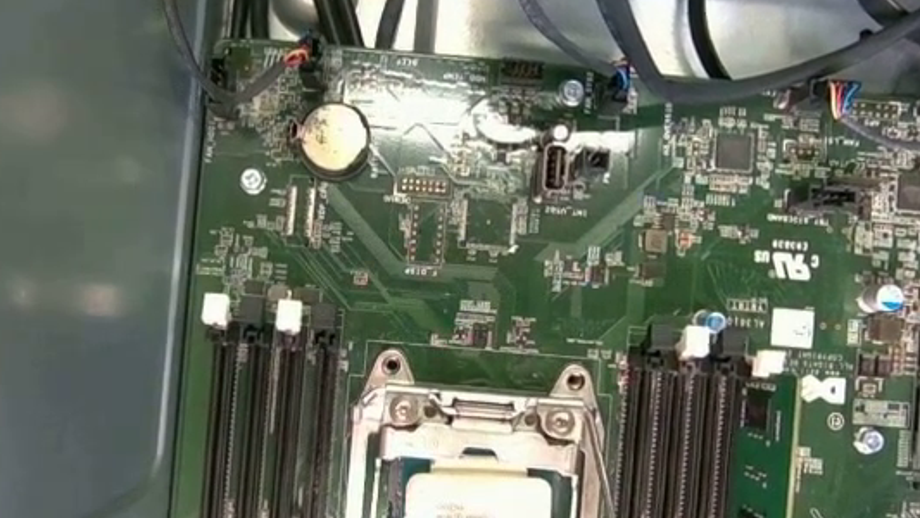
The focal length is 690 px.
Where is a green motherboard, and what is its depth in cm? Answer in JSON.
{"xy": [525, 228], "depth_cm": 21.0}
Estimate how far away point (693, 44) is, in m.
0.222
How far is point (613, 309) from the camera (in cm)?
21.0
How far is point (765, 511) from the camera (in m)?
0.186
